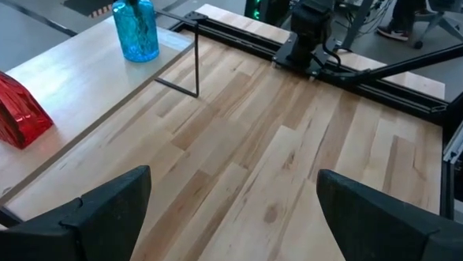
Measured from the fingertips in the gripper frame, the blue vase at [132, 8] lies 13 centimetres left, 11 centimetres up and 33 centimetres forward.
Taken left-right from the claw, the red vase at [12, 114] is located 25 centimetres left.
Depth-wise, along the approach, the red vase at [12, 114] lies in front of the fingers by 19 centimetres.
